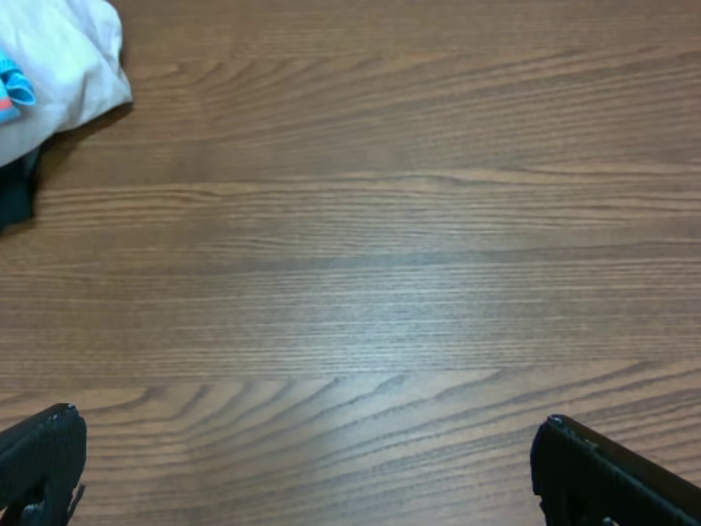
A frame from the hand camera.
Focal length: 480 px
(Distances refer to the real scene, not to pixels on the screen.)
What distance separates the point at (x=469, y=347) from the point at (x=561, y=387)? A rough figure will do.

7 centimeters

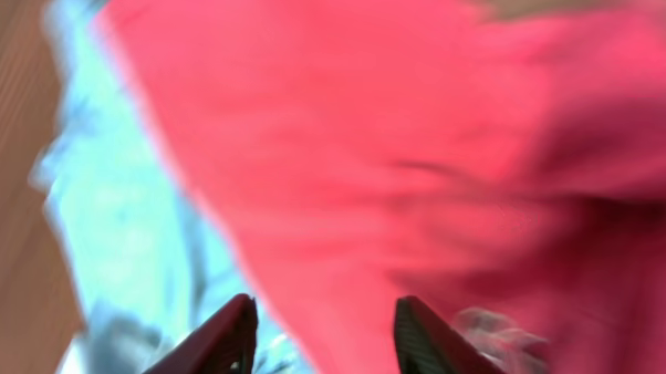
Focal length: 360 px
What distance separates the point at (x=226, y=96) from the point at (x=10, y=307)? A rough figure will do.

35 centimeters

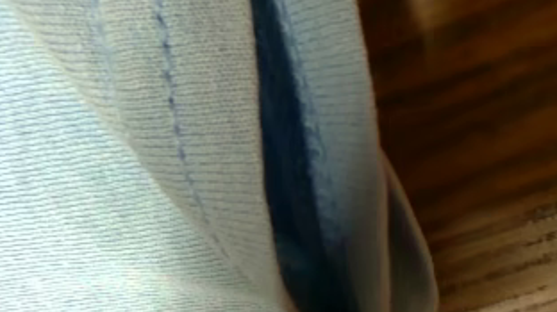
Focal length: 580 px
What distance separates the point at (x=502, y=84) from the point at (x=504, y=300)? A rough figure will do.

4 centimeters

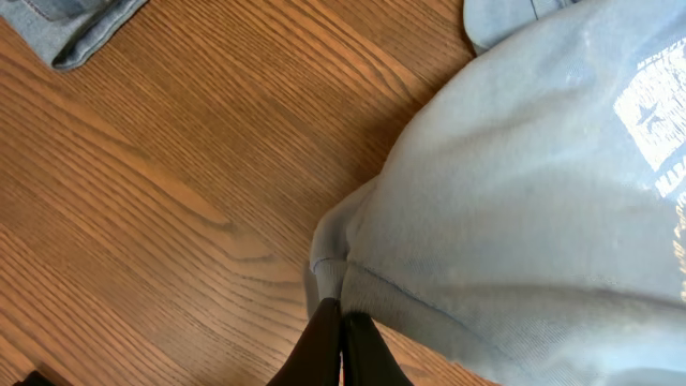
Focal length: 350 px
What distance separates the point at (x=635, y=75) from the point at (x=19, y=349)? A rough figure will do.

49 centimeters

